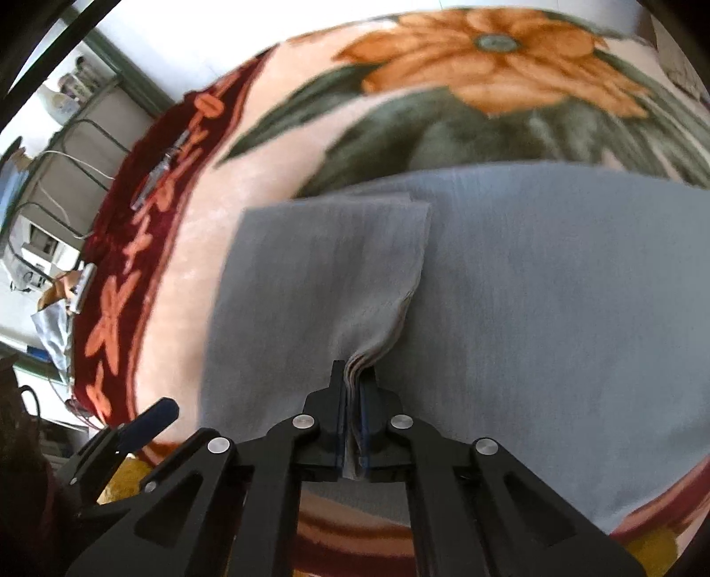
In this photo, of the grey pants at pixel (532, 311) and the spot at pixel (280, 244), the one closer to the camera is the grey pants at pixel (532, 311).
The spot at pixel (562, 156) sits 12.3 cm from the camera.
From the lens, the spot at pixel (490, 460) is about 5.7 cm away.
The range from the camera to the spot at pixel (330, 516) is 11.9 cm.
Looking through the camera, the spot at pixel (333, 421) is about 8.0 cm away.
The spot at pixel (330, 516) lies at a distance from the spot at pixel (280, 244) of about 15.9 cm.
